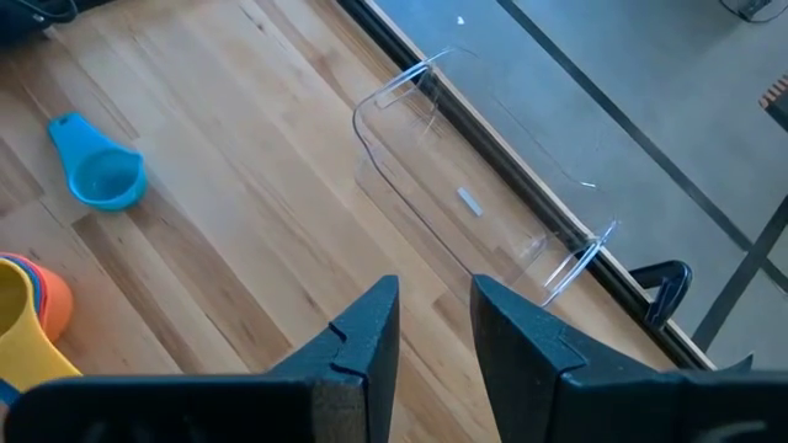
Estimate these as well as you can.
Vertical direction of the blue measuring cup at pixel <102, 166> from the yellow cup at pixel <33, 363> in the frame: up
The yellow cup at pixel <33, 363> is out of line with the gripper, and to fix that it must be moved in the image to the right.
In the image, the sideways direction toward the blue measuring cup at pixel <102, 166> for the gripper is left.
